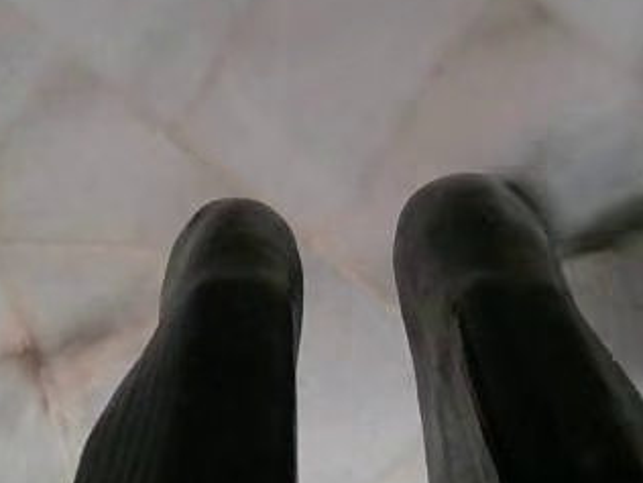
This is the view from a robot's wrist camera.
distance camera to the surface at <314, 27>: 61.5 cm
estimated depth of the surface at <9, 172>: 66.1 cm
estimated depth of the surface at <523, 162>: 61.8 cm
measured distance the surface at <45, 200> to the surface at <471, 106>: 34.1 cm
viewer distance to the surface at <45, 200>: 66.1 cm
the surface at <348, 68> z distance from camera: 61.8 cm
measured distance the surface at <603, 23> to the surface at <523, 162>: 11.3 cm
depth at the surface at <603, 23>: 59.7 cm
